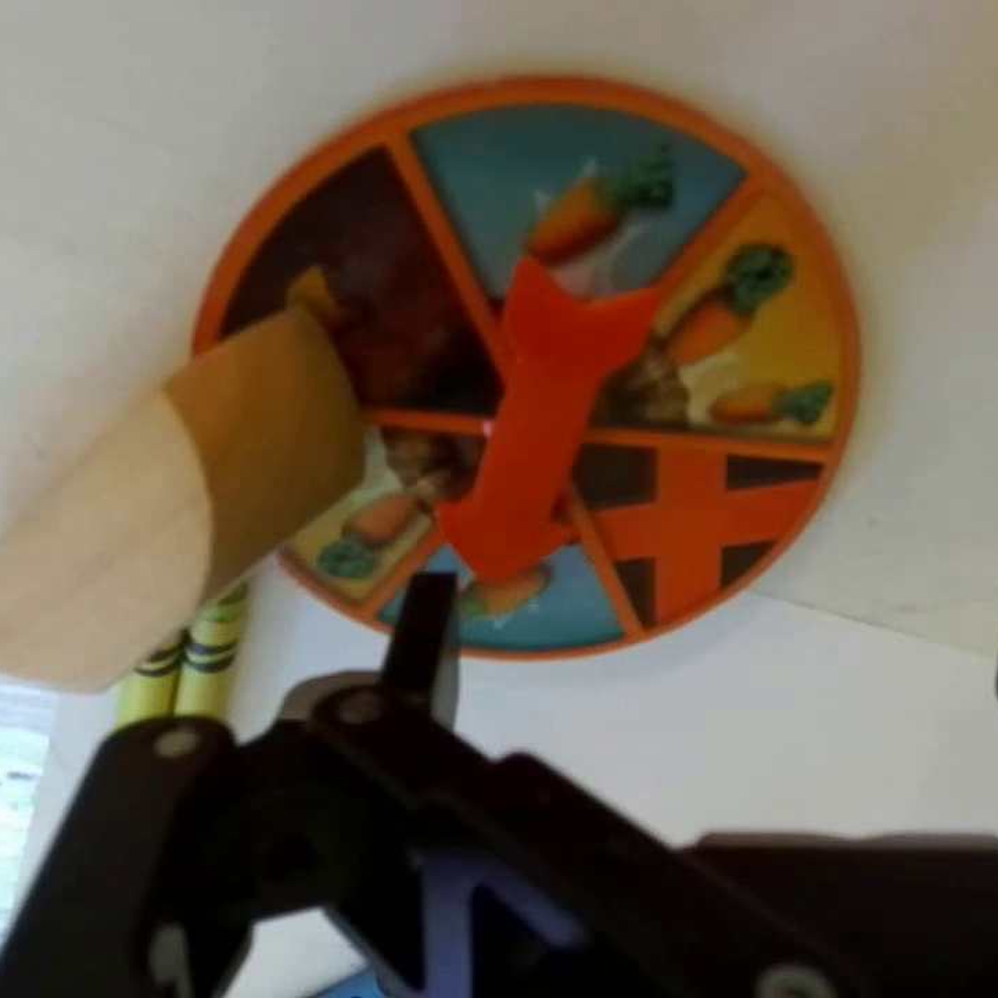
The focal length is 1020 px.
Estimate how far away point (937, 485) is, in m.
0.17
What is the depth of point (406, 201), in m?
0.13
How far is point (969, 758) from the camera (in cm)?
21.6
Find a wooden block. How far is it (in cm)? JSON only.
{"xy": [229, 455], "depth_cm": 12.7}
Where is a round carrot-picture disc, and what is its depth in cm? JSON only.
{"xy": [574, 175], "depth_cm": 13.0}
